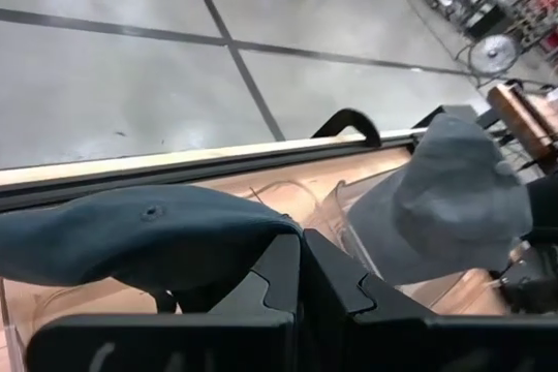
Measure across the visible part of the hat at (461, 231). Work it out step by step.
Physical size ≈ 17.3 cm
Endpoints: (397, 170), (501, 269)
Apparent size = √((501 - 397)² + (269 - 170)²) = 144 px
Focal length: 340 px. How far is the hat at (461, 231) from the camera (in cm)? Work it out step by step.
Depth = focal length · physical size / apparent size = 340 · 17.3 / 144 = 40.8 cm
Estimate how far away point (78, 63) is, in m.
1.44
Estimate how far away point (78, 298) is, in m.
0.28
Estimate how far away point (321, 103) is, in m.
2.24
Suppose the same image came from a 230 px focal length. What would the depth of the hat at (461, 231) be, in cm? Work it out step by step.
Depth = focal length · physical size / apparent size = 230 · 17.3 / 144 = 27.6 cm
